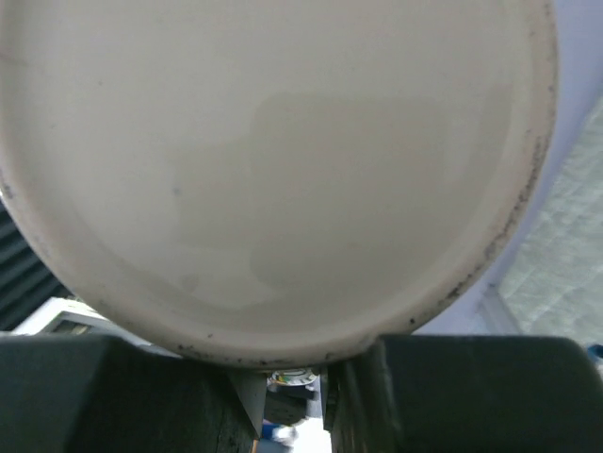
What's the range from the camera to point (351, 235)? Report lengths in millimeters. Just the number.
63
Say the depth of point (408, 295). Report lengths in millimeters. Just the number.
61
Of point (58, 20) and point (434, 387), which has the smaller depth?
point (434, 387)
